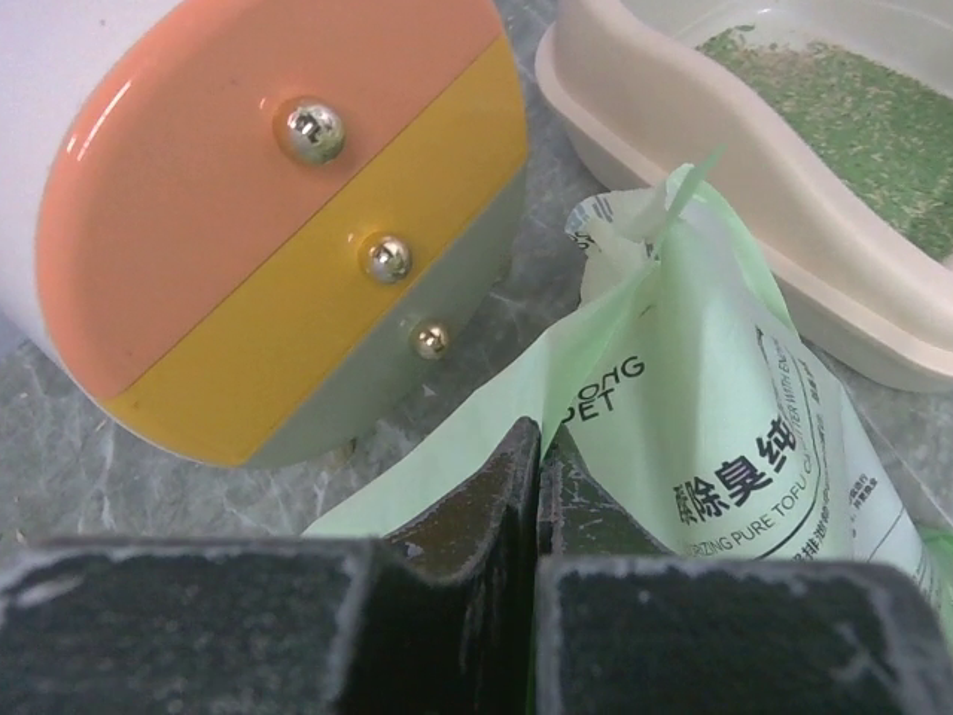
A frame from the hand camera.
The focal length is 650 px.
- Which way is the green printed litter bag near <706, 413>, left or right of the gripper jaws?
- Right
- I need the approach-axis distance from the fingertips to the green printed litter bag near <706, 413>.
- Around 0.006 m
